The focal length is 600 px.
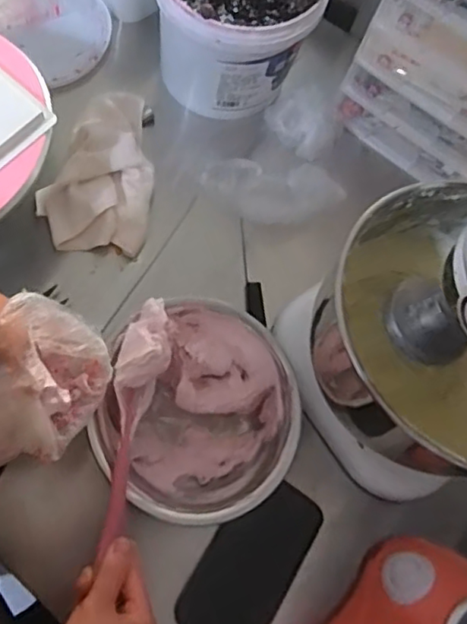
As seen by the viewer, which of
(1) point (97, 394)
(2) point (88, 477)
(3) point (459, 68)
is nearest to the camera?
(1) point (97, 394)

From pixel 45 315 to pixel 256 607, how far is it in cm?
33.8

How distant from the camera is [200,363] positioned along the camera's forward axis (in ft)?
2.095

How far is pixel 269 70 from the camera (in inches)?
26.89

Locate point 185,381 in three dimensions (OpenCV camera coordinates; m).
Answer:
(-0.051, 0.064, 0.622)

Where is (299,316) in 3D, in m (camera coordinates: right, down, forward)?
(0.071, -0.001, 0.696)

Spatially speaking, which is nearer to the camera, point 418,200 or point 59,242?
point 418,200

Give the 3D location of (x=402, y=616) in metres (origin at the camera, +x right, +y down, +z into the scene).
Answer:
(0.138, 0.247, 0.587)

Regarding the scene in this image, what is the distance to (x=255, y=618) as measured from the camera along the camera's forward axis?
0.616 meters

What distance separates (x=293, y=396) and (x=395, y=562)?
0.551ft

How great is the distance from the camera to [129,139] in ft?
2.253

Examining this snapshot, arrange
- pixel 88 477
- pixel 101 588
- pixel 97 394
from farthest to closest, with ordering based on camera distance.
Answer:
1. pixel 88 477
2. pixel 97 394
3. pixel 101 588

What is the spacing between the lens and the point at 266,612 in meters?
0.618

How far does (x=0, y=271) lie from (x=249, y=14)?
41.0 centimetres

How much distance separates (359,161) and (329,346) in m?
0.345

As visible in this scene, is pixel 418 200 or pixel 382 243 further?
pixel 382 243

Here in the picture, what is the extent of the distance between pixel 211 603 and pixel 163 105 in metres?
0.682

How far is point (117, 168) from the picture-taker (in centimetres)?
68.9

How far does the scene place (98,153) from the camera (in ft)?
2.261

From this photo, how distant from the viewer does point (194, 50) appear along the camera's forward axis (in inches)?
29.71

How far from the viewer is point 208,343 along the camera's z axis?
644 millimetres

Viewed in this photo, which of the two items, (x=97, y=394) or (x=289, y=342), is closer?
(x=97, y=394)

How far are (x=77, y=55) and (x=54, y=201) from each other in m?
0.231
